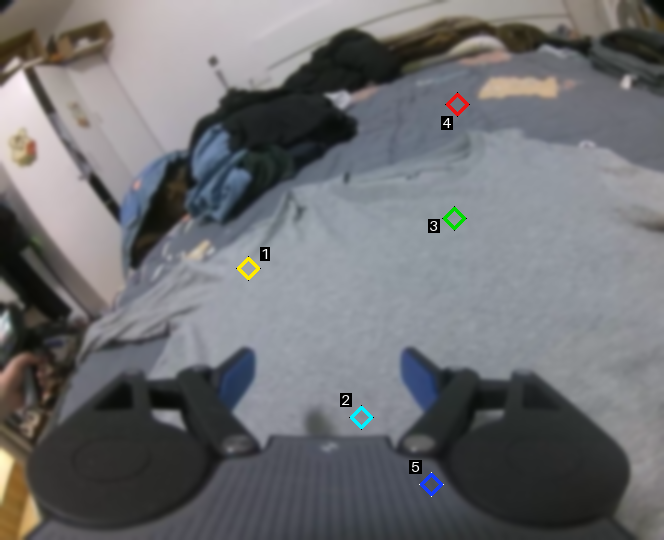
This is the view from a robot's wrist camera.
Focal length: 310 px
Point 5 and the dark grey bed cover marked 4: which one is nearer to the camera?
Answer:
point 5
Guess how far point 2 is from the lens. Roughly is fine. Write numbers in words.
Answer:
six inches
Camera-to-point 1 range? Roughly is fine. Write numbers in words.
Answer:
thirteen inches
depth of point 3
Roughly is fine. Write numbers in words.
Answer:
ten inches
